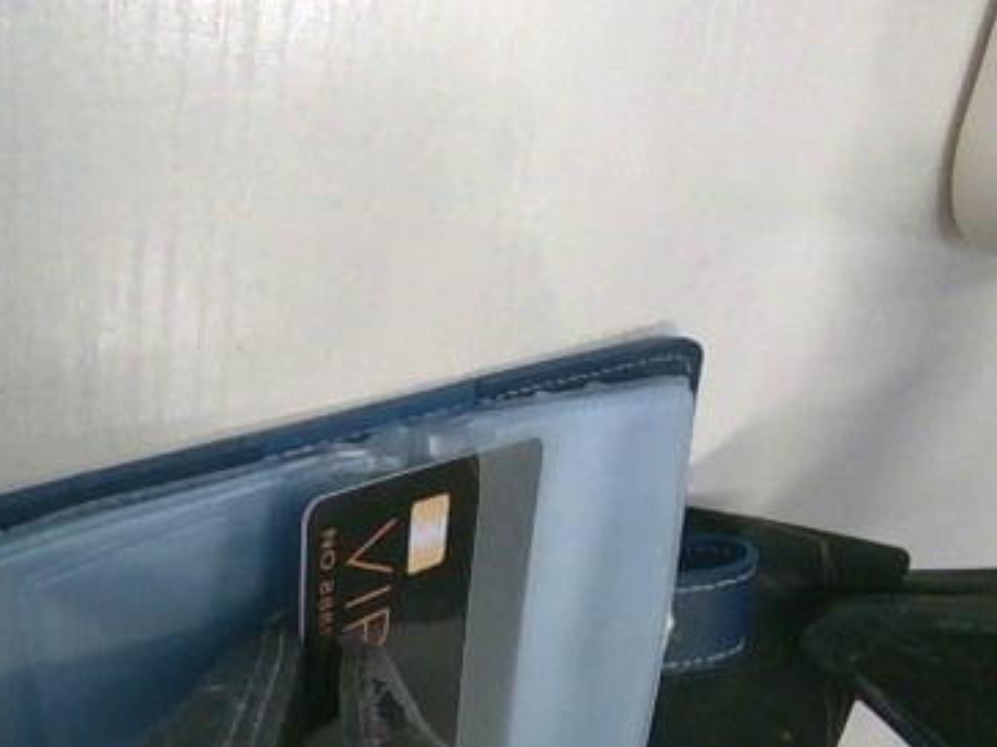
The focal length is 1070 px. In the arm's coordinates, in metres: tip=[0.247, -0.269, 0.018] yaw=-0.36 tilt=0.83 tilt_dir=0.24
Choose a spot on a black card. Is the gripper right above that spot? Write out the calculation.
Black card: pixel (387, 554)
Spot straight below the gripper: (313, 648)
Offset right in the image ≈ 0.013 m
Offset up in the image ≈ 0.012 m
Image right, in the arm's axes = (cos(yaw), sin(yaw)) = (cos(-0.36), sin(-0.36)) = (0.936, -0.352)
Image up, in the arm's axes = (-sin(yaw), cos(yaw)) = (0.352, 0.936)
Move = offset right × image right + offset up × image up = 0.013 × (0.936, -0.352) + 0.012 × (0.352, 0.936) = (0.016, 0.007) m
Target = tip + move = (0.247, -0.269) + (0.016, 0.007) = (0.263, -0.262) m
Distance to move = √(0.016² + 0.007²) = 0.017 m
Lined up (within 0.02 m)? 0.017 < 0.02, so yes
